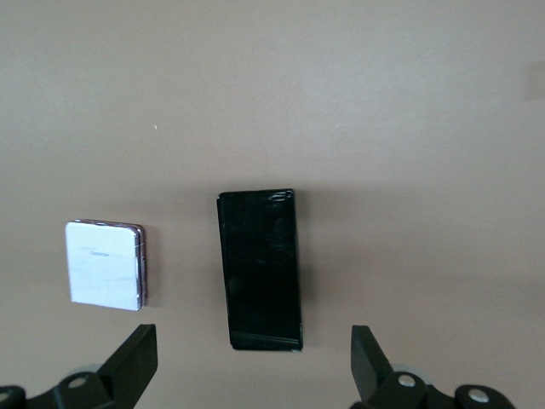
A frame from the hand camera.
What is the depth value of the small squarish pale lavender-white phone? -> 32.2 cm
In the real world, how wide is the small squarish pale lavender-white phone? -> 7.9 cm
